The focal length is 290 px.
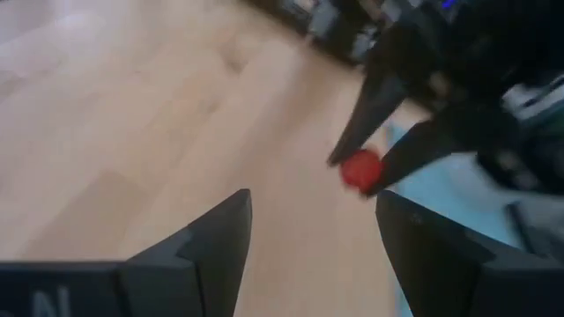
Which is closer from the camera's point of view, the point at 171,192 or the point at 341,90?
the point at 171,192

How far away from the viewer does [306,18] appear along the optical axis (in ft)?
1.704

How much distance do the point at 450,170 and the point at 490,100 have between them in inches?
13.23

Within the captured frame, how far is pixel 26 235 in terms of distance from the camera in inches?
7.15

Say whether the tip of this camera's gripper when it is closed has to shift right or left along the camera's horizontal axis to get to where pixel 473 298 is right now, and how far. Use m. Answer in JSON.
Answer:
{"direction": "right", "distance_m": 0.026}

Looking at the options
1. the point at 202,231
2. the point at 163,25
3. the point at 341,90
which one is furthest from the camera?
the point at 341,90

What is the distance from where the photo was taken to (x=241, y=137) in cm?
30.7

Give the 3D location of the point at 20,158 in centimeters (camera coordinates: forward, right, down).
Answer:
(20.5, -18.8, 0.2)

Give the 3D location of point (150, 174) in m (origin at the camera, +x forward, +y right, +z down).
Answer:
(0.240, -0.109, 0.015)

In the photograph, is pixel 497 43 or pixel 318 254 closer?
pixel 497 43

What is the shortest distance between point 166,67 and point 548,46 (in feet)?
1.045

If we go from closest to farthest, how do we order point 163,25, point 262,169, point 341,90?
point 262,169, point 163,25, point 341,90

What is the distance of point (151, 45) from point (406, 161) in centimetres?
30.9

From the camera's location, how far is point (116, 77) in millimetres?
283

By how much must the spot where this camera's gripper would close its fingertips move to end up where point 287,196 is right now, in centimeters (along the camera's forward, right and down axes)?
(17.9, -0.4, 2.2)

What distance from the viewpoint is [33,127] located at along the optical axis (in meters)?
0.222

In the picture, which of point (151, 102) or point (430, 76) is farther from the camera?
point (151, 102)

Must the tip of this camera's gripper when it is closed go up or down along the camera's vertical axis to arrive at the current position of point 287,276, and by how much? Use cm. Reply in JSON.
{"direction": "down", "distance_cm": 8.2}

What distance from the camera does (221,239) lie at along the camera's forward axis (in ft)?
0.244

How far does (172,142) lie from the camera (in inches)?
10.54

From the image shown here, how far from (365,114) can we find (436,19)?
0.194ft

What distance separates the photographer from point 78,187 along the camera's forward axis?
0.211m

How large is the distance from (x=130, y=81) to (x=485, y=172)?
0.320 metres

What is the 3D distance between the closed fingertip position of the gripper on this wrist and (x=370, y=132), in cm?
7.0

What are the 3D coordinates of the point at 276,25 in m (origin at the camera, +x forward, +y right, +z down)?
(0.485, -0.007, -0.222)

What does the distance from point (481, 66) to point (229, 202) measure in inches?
5.87

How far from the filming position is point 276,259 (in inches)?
9.65
